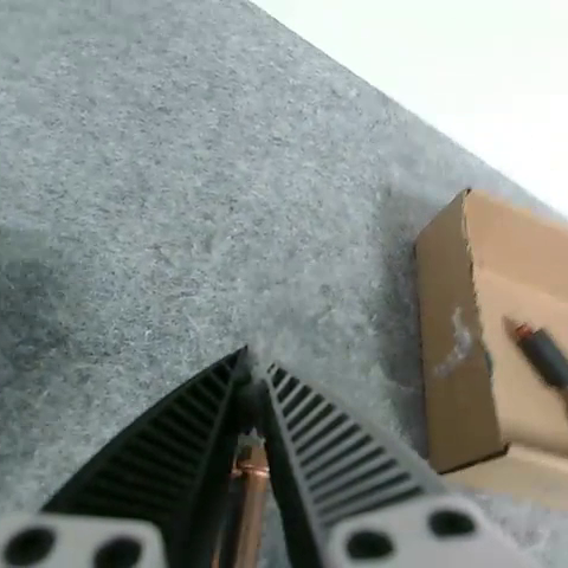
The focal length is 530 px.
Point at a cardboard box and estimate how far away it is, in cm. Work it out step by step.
Pixel: (446, 342)
Endpoints: (539, 215), (539, 498)
Span in the image = 498 - 215 = 283 px
Real span: about 15.2 cm
Distance = focal length * real span / span in the image = 530 * 15.2 / 283 = 28.5 cm
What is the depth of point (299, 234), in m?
0.296
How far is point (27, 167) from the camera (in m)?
0.249
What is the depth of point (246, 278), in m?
0.265
